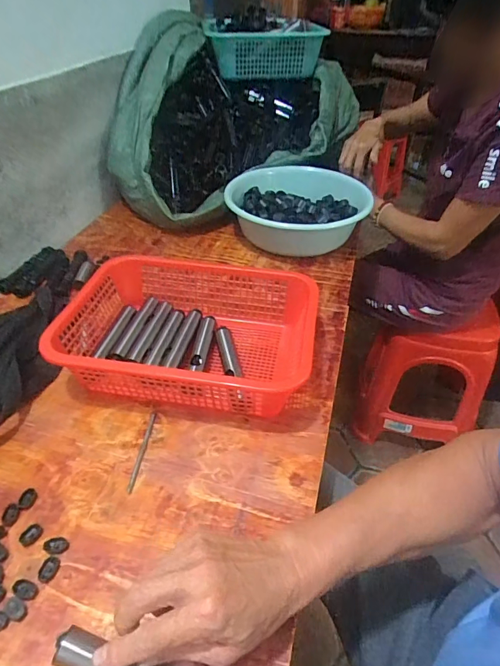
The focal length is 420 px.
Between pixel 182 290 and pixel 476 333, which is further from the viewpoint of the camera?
pixel 476 333

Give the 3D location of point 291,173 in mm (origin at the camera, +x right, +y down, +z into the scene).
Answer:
(95, -366, 959)

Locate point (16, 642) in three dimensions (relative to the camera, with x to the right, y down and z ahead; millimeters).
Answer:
(-200, 266, 359)

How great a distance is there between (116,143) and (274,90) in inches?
16.15

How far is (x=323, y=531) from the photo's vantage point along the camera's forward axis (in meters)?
0.366

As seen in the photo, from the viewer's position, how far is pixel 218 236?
920 millimetres

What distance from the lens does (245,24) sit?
1.040m

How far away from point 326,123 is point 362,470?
37.14 inches

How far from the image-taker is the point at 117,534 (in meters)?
0.429

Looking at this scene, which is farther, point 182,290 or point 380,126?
point 380,126

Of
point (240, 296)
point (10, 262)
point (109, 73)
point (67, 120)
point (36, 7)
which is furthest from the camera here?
point (36, 7)

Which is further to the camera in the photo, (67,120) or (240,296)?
(67,120)

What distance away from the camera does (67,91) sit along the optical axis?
2.642ft

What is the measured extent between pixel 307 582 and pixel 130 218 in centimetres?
85.3

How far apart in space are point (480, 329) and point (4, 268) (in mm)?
1030

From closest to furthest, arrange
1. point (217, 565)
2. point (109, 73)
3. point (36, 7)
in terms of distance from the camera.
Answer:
point (217, 565) → point (109, 73) → point (36, 7)

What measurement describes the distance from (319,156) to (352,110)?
0.689ft

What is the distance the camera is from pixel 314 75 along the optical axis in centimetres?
102.8

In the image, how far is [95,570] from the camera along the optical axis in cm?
40.3

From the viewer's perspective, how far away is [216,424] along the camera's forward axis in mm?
538

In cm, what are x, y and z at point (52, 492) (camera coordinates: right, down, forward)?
(-21.8, 17.7, 46.3)

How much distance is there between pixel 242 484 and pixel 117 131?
0.818 meters

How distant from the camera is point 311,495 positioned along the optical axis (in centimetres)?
46.4
